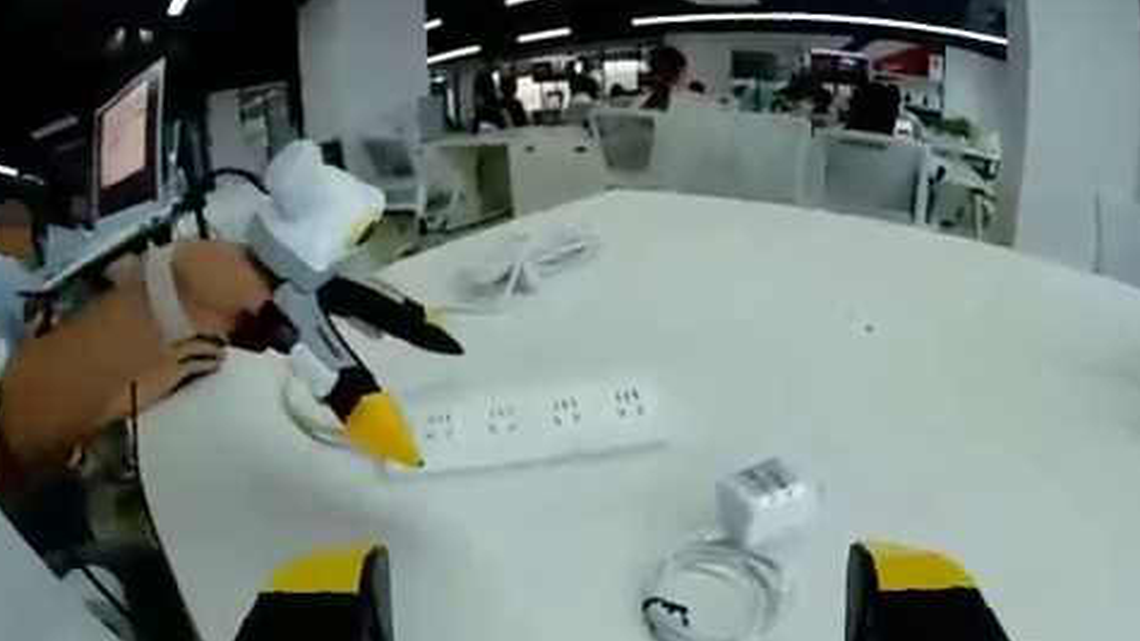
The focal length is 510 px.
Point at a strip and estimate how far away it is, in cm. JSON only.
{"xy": [536, 423], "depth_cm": 34.2}
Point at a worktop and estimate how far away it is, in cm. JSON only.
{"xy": [1004, 411], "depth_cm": 34.8}
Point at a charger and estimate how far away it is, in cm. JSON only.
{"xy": [766, 495], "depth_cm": 25.3}
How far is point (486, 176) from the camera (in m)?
3.568
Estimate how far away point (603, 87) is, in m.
4.844
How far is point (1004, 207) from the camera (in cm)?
210.2
